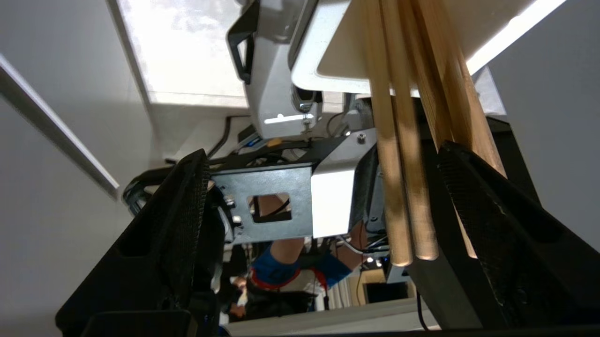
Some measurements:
(1) Range to pixel (x=210, y=244)?
Solution: 34.7 centimeters
(2) Is the distance from the camera to pixel (x=178, y=58) greater than the distance to pixel (x=48, y=168)?
Solution: Yes
(3) Guess how far pixel (x=265, y=43) is from the lens.
Solution: 55.6 centimeters
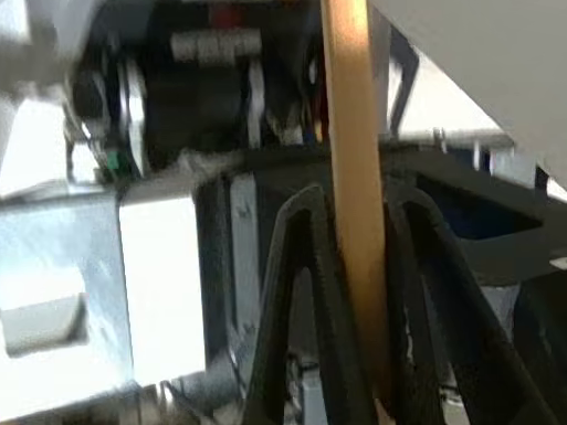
(4) Range to pixel (x=195, y=291)?
Solution: 50.9 centimeters
(5) Is the distance from the camera to pixel (x=220, y=304) greater than the distance to pixel (x=476, y=22)?
Solution: Yes
(6) Guess how far pixel (x=90, y=253) is from the lens.
Solution: 47.6 centimeters
